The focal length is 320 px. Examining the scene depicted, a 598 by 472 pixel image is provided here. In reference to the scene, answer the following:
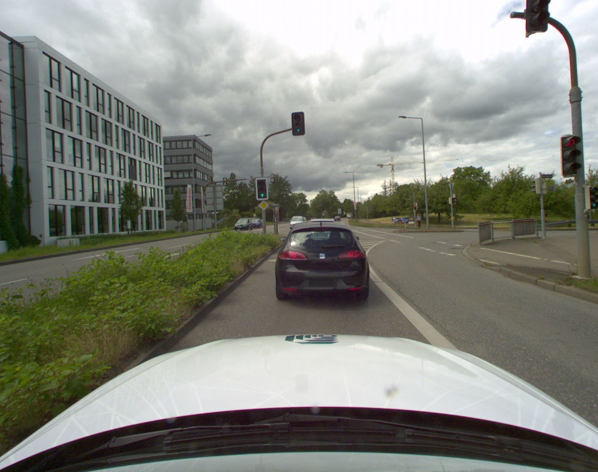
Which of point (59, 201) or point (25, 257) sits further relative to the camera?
point (59, 201)

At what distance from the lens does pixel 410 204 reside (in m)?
44.2

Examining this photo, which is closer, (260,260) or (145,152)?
(260,260)

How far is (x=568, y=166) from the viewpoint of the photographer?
21.0ft

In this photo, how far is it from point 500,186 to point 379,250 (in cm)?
4235

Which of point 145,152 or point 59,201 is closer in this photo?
point 59,201

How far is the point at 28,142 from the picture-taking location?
28780 mm

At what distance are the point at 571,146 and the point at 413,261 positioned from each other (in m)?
5.33

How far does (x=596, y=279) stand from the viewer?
5.95 meters

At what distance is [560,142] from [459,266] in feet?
13.4

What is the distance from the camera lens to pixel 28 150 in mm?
28845

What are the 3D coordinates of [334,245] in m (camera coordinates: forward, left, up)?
(5.97, -0.68, -0.16)

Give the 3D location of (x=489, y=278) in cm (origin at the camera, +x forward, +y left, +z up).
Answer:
(749, -453, -98)

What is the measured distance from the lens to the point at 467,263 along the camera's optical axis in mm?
9838

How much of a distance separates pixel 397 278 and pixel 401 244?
9.79 m

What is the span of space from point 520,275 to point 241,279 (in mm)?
6516

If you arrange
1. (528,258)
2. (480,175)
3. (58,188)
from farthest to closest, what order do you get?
(480,175), (58,188), (528,258)

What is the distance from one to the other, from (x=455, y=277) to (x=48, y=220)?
34816mm

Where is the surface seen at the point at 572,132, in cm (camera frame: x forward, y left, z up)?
(651, -588, 218)

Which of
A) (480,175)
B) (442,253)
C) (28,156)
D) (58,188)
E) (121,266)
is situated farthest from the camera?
(480,175)

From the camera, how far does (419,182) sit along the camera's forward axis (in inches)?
2077

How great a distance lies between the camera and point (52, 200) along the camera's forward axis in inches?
1187

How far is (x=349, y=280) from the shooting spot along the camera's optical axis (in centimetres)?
545
